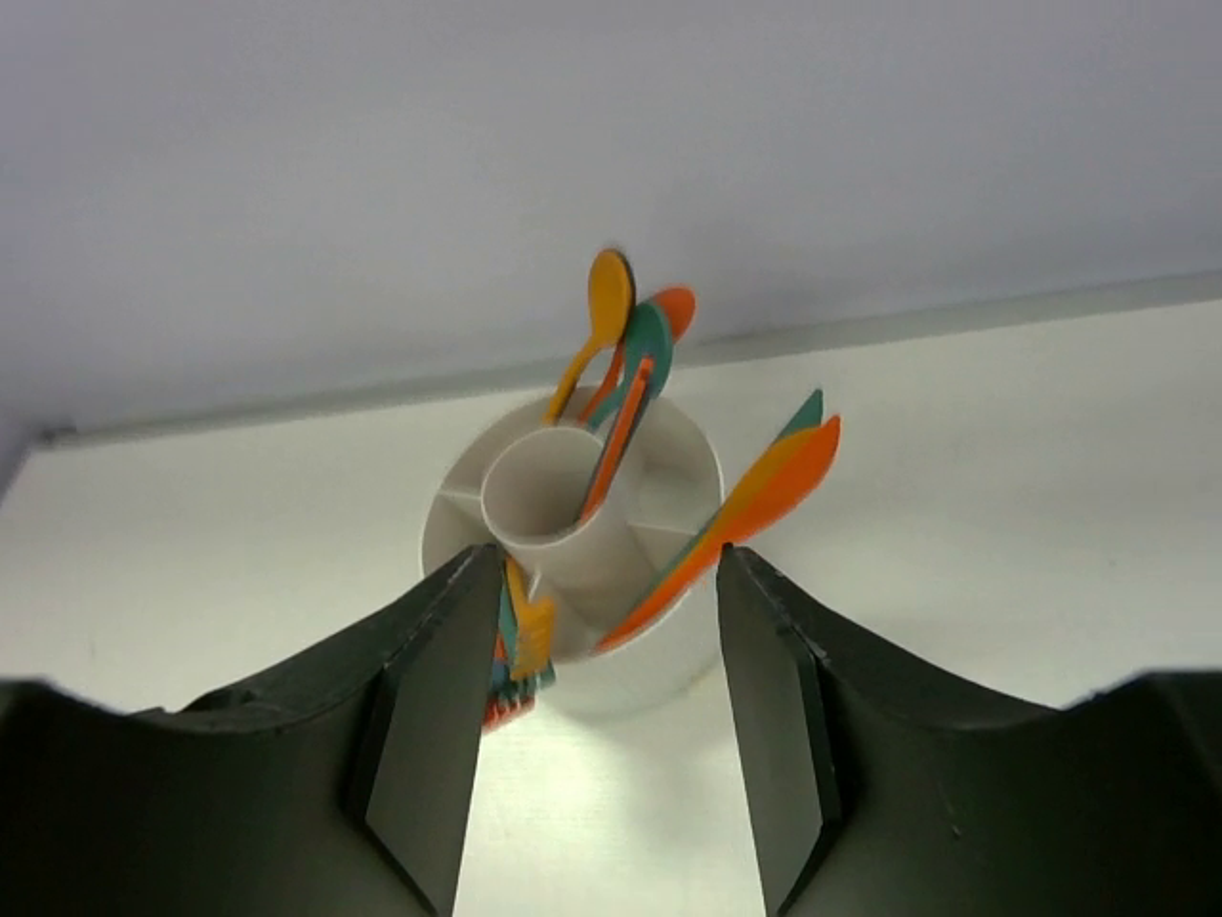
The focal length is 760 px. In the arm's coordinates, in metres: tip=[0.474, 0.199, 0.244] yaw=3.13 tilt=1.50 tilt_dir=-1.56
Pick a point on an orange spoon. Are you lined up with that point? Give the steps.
Orange spoon: at (795, 463)
Going straight down, the gripper lands at: (775, 813)
Error right in the picture: about 0.038 m
Error up in the picture: about 0.084 m
Picture right, in the arm's axes = (cos(yaw), sin(yaw)) = (cos(3.13), sin(3.13)) = (-1.000, 0.012)
Picture up, in the arm's axes = (-sin(yaw), cos(yaw)) = (-0.012, -1.000)
Move = error right * picture right + error up * picture up = 0.038 * (-1.000, 0.012) + 0.084 * (-0.012, -1.000) = (-0.039, -0.084) m
New position = tip + move = (0.474, 0.199) + (-0.039, -0.084) = (0.435, 0.115) m
Distance to move = sqrt((-0.039)^2 + (-0.084)^2) = 0.093 m
Lined up (within 0.02 m)? 0.093 >= 0.02, so no
